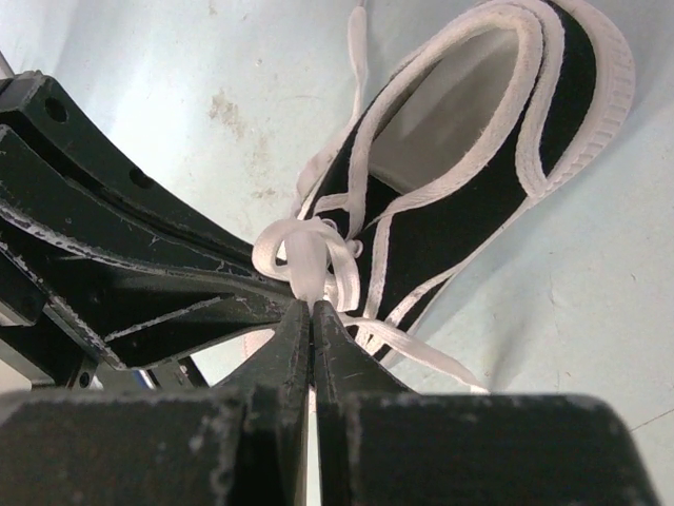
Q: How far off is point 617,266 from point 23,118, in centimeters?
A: 22.7cm.
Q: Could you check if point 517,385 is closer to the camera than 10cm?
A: No.
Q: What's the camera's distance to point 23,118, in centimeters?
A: 12.3cm.
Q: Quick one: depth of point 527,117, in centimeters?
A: 13.9cm.
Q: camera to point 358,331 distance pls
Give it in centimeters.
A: 21.0cm.
